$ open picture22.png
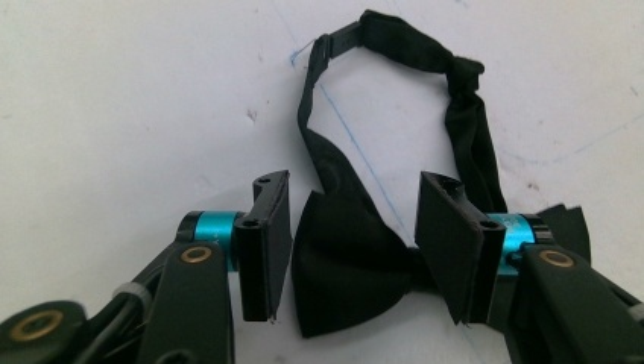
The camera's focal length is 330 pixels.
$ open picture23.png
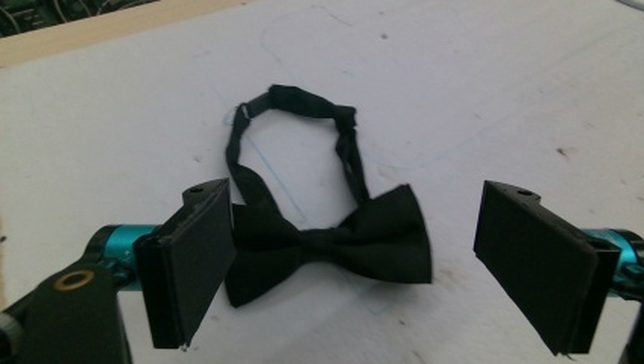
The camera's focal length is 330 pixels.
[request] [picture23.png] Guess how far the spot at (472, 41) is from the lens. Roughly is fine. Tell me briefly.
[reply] The depth is 28 cm.
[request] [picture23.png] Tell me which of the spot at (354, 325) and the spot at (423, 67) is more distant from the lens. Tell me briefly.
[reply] My answer is the spot at (423, 67).
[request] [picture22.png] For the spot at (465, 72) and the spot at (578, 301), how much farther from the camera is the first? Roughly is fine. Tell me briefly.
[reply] Looks like 8 cm.
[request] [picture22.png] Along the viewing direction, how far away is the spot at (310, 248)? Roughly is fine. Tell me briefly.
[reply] Depth: 11 cm.
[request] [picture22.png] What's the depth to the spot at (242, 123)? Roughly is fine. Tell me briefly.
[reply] I'd estimate 13 cm.
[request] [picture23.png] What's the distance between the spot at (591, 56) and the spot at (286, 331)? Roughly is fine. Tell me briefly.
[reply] Approximately 33 cm.
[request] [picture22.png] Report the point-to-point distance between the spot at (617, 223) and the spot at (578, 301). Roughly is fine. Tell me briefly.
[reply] Approximately 12 cm.
